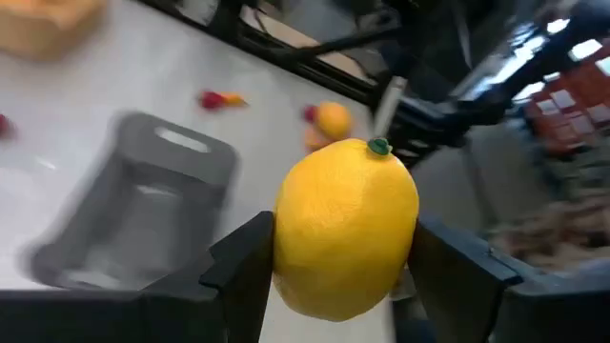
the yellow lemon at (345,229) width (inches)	1.6
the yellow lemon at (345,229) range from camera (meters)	0.085
